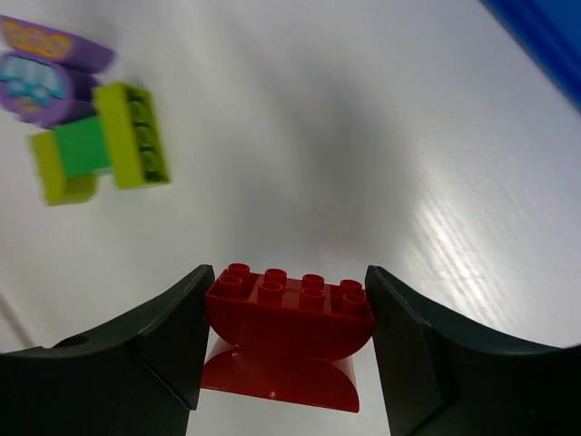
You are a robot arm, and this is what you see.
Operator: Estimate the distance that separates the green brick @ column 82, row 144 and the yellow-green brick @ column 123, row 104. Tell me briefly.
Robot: Straight line: 40 mm.
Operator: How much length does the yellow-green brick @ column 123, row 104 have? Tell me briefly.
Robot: 64 mm.
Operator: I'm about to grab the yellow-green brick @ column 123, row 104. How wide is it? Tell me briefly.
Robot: Best guess: 33 mm.
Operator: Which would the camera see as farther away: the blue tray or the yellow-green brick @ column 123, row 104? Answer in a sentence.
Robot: The yellow-green brick is farther.
